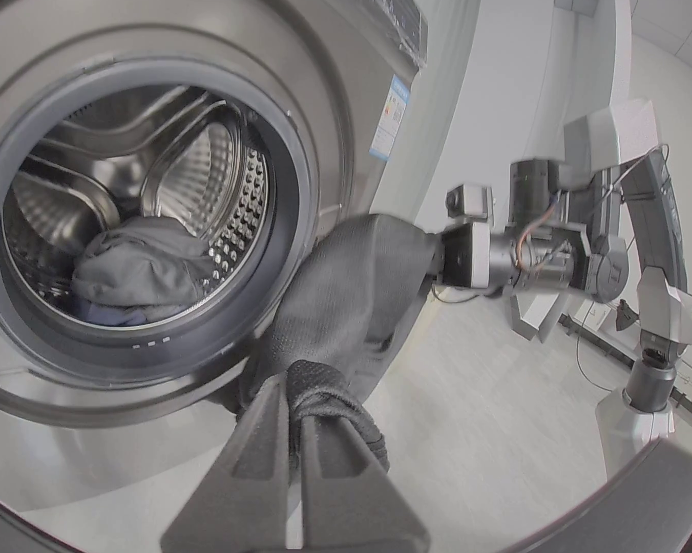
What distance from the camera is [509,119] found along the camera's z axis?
1935mm

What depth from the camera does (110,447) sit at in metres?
0.224

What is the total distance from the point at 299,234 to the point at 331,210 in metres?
0.060

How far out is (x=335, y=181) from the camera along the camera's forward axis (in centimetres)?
31.3

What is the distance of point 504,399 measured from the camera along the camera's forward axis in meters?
0.980

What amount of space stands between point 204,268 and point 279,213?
169 mm

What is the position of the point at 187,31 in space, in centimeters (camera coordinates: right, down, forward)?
(-9.5, -15.7, 10.5)

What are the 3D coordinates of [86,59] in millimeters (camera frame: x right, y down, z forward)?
(-135, -116, 67)

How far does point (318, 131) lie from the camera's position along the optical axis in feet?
0.812

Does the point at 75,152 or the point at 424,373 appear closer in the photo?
the point at 75,152

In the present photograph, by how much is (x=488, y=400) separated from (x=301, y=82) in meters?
1.149

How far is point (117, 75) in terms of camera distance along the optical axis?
0.278ft

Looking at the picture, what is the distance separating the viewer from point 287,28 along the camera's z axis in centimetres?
15.2

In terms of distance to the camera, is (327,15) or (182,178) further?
(182,178)

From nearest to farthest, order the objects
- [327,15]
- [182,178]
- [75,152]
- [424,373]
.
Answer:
[327,15] < [75,152] < [182,178] < [424,373]

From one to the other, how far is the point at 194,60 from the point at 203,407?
1.371 ft

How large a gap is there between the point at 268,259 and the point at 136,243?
180mm

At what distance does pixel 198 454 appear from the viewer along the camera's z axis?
0.418 meters

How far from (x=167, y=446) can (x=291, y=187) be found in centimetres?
42.9

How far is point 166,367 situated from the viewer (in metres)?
0.255

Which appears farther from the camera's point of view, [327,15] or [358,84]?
[358,84]

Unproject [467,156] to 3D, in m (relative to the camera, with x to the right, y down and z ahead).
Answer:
(1.133, -1.032, 2.194)

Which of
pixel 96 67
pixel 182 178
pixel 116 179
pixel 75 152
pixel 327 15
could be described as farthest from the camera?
pixel 182 178
